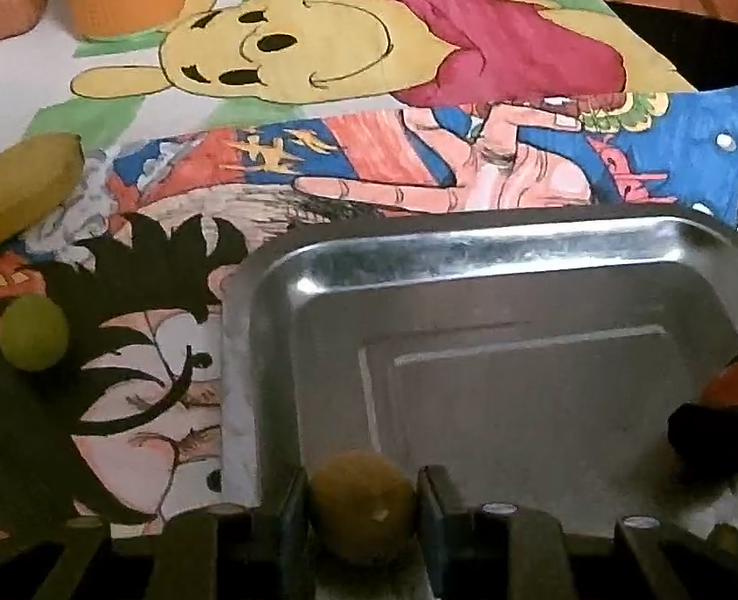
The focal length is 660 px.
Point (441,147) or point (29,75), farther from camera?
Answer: Point (29,75).
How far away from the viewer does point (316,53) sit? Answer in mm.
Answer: 363 millimetres.
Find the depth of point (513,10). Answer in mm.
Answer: 421 millimetres.
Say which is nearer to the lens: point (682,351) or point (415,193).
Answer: Point (682,351).
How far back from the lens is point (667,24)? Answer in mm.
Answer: 726 millimetres.
